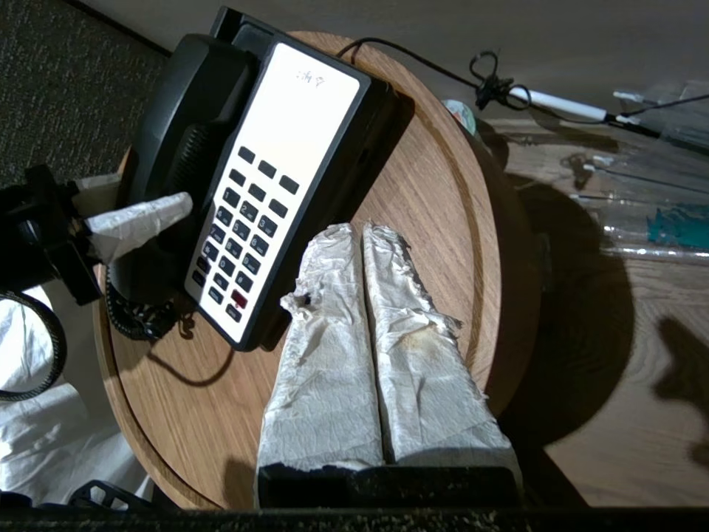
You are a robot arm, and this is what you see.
### distance from camera to the spot at column 169, row 92?
Options: 9.6 centimeters | 17.3 centimeters | 31.2 centimeters | 5.3 centimeters
31.2 centimeters

### At what distance from the camera does the spot at column 519, row 287 appear?
Options: 28.6 centimeters | 16.5 centimeters | 5.5 centimeters | 9.5 centimeters
28.6 centimeters

### Estimate the distance from the camera to the spot at column 247, row 268.
Options: 33.3 centimeters | 17.6 centimeters
33.3 centimeters

### What is the distance between the spot at column 576, row 89 and the spot at column 519, row 287, measured point to point?
Options: 24.3 centimeters | 40.9 centimeters | 68.6 centimeters
40.9 centimeters

### is the spot at column 605, row 193 nearer to camera compared to the spot at column 676, row 161
Options: Yes | No
No

### Which is further into the scene, the spot at column 235, row 163 or the spot at column 576, row 89?
Options: the spot at column 576, row 89 | the spot at column 235, row 163
the spot at column 576, row 89

